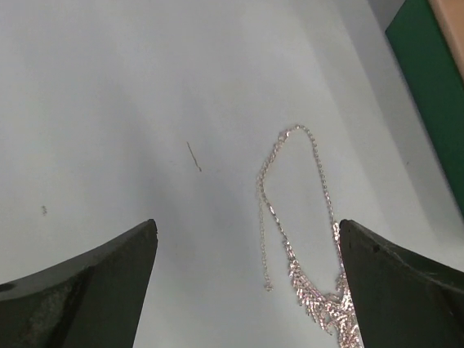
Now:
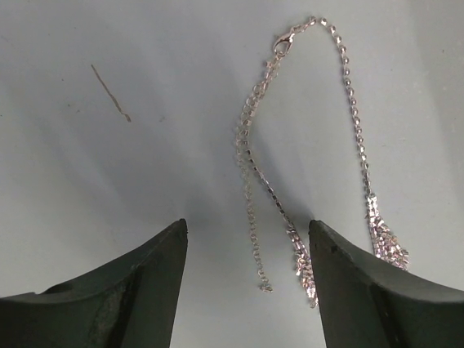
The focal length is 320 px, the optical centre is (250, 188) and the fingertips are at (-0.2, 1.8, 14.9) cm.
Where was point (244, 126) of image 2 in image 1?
[262, 176]
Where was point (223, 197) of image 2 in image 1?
[247, 217]
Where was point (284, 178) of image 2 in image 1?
[283, 209]
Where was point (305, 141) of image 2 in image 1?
[295, 187]
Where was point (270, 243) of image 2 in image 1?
[273, 252]
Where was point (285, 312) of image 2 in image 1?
[281, 310]
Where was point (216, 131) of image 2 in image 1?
[247, 179]
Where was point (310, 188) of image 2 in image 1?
[298, 215]
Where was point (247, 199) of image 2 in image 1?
[260, 221]
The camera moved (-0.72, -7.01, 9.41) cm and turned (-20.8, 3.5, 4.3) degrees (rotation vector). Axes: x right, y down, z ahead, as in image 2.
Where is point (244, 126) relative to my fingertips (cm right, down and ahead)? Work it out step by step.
Match in image 1: (262, 176)
Lens distortion: small
Corrected for the turn = (262, 176) rotated by (20.8, -3.5, -4.3) degrees = (237, 52)
Disparity in y = 52 - 126 = -74 px
Pixels from centre = 52 - 188 = -136 px
Depth = (focal length × move down - pixels from centre × move ahead) / disparity = (320 × (-7.01) - (-136) × 9.41) / (-74) = (-2243.2 - (-1279.76)) / (-74) = -963.44 / (-74) = 13.0 cm
Right of the camera = (x - centre x) × depth / focal length = (244 - 250) × 13.0 / 320 = -0.2 cm
Down from the camera = (y - centre y) × depth / focal length = (126 - 188) × 13.0 / 320 = -2.5 cm
Offset = (right, down, depth) - fingertips = (-0.2, -2.5, 13.0) - (-0.2, 1.8, 14.9) = (0.0, -4.3, -1.9) cm
If I closed now, would that point be between the fingertips? no
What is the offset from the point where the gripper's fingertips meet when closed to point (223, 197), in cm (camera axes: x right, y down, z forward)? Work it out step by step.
Match in image 1: (247, 217)
Lens distortion: small
Corrected for the turn = (247, 217) rotated by (20.8, -3.5, -4.3) degrees = (225, 99)
Disparity in y = 99 - 197 = -98 px
Pixels from centre = 99 - 188 = -89 px
Depth = (focal length × move down - pixels from centre × move ahead) / disparity = (320 × (-7.01) - (-89) × 9.41) / (-98) = (-2243.2 - (-837.49)) / (-98) = -1405.71 / (-98) = 14.3 cm
Right of the camera = (x - centre x) × depth / focal length = (223 - 250) × 14.3 / 320 = -1.2 cm
Down from the camera = (y - centre y) × depth / focal length = (197 - 188) × 14.3 / 320 = 0.4 cm
Offset = (right, down, depth) - fingertips = (-1.2, 0.4, 14.3) - (-0.2, 1.8, 14.9) = (-1.0, -1.4, -0.6) cm
If I closed now, would that point be between the fingertips? maybe
